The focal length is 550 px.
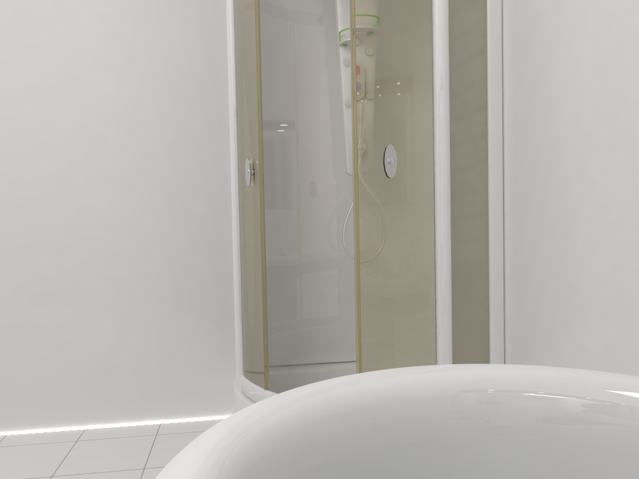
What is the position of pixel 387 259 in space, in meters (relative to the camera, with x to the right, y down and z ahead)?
(0.22, 0.07, 1.80)

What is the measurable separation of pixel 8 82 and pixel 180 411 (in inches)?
65.8

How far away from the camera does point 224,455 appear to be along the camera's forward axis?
701mm

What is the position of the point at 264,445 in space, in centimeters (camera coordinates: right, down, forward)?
(-8, 29, 78)

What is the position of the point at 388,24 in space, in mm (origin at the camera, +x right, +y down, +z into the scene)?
(221, -688, 1770)

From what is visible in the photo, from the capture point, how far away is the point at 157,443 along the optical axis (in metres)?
2.34

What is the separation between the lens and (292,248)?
2625 mm

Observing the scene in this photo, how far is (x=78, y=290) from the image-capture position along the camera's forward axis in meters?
2.51

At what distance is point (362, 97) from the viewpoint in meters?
1.79

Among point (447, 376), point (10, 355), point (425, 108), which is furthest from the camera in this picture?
point (10, 355)

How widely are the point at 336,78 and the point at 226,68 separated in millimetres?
516

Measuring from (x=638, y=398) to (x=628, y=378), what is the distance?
0.05 metres

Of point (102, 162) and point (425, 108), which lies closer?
point (425, 108)

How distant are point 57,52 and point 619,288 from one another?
2396 mm

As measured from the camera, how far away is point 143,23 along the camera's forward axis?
251cm

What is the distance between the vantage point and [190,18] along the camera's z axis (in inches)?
100

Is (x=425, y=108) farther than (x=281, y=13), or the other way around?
(x=281, y=13)

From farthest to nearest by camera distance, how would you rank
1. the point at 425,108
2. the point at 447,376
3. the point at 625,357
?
the point at 425,108
the point at 625,357
the point at 447,376

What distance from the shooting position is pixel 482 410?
1.01 meters

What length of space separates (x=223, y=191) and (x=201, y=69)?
571 millimetres

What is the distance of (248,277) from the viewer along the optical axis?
2.15 m

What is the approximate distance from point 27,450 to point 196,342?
0.81 metres

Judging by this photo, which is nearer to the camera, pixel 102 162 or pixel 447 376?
pixel 447 376
